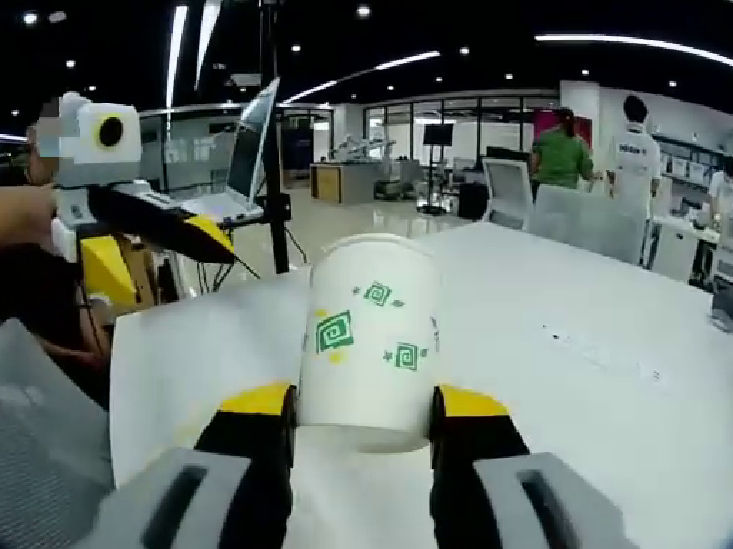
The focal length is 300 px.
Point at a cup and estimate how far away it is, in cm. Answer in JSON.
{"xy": [366, 339], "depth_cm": 10.0}
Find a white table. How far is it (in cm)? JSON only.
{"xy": [589, 346], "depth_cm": 35.7}
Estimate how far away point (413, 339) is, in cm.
10.5
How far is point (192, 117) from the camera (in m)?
4.717
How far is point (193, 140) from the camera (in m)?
4.818
